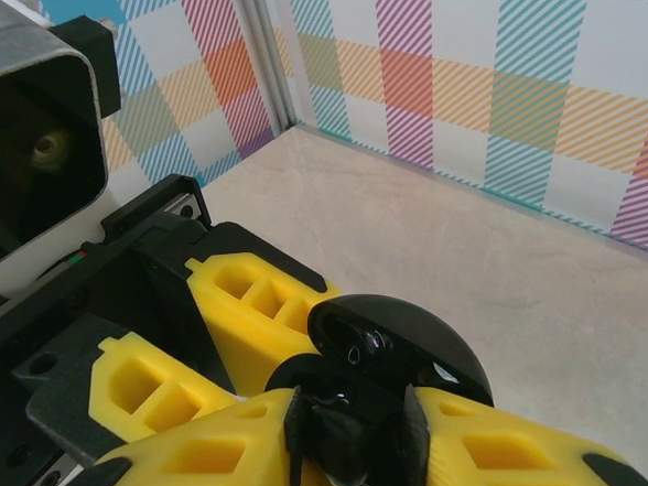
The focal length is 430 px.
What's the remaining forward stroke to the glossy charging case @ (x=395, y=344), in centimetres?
Roughly 1.0 centimetres ahead of the tips.
